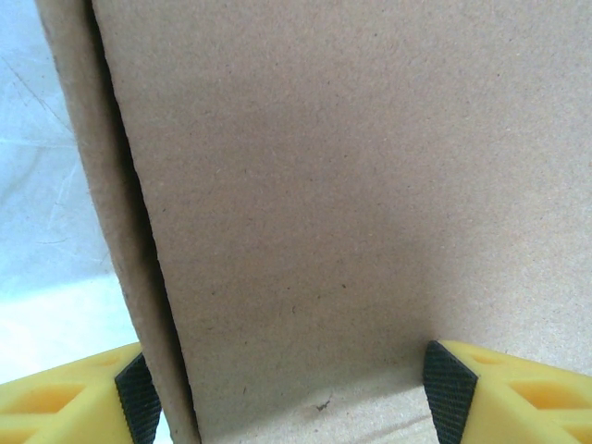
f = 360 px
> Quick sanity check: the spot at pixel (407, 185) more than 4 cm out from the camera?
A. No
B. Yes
B
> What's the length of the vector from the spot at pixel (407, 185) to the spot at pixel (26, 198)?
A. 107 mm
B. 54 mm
A
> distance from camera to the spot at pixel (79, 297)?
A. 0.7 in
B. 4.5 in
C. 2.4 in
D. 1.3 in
B
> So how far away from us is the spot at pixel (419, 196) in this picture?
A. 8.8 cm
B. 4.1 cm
A
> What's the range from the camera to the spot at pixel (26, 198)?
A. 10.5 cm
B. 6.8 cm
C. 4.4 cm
A
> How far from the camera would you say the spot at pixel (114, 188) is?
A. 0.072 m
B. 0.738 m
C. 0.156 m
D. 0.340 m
A
